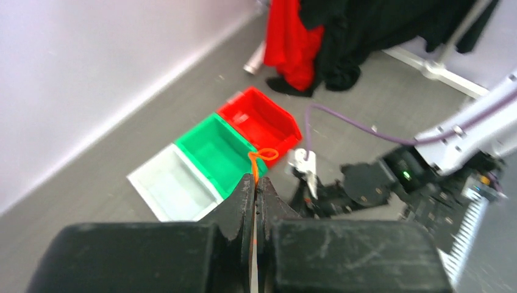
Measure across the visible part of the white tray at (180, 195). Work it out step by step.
True size ≈ 12.0 cm
Edge pixels: (150, 207), (198, 170)
Apparent size = √((198 - 150)² + (207 - 170)²) = 61 px
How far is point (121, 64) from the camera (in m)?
0.655
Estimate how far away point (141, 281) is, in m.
0.030
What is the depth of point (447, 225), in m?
0.562
